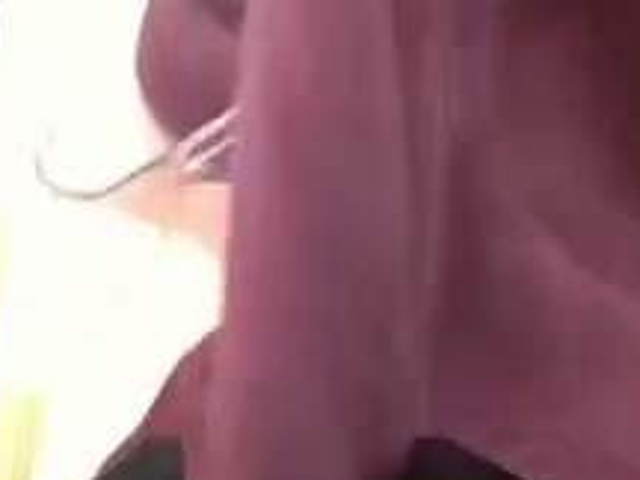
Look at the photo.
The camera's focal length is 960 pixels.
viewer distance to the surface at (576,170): 5.3 inches
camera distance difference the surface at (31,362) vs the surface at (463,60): 12.6 inches
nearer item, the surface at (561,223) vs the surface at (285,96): The surface at (285,96)
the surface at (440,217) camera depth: 4.5 inches
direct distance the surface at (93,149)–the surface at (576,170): 14.6 inches
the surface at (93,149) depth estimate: 18.6 inches
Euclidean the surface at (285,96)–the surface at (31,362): 14.8 inches
